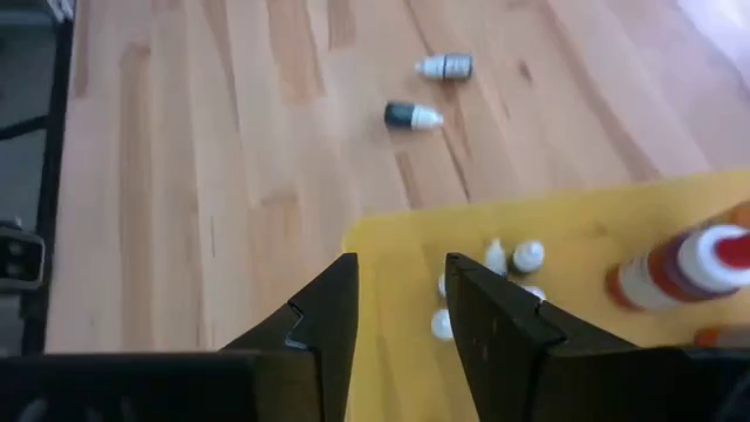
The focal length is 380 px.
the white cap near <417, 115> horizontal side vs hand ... right
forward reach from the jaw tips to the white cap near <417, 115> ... 9 inches
